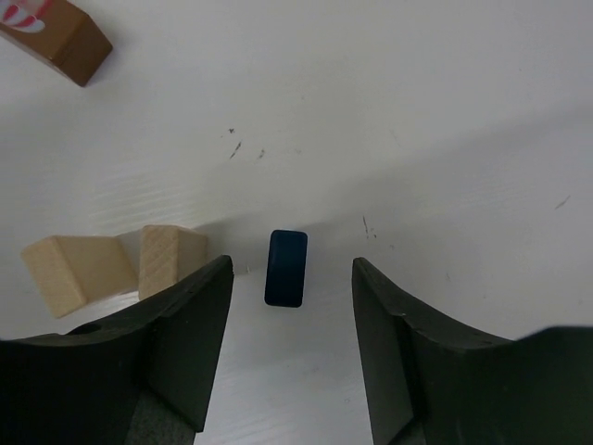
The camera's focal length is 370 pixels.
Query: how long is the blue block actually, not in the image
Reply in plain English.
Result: About 2.9 cm.
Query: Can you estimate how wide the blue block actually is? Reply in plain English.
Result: I'd put it at 1.5 cm.
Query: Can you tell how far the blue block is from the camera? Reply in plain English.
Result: It's roughly 14.2 cm from the lens.
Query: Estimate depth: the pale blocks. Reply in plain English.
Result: About 13.9 cm from the camera.
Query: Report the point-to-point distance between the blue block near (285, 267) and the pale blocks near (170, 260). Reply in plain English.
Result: Estimated: 4.5 cm.
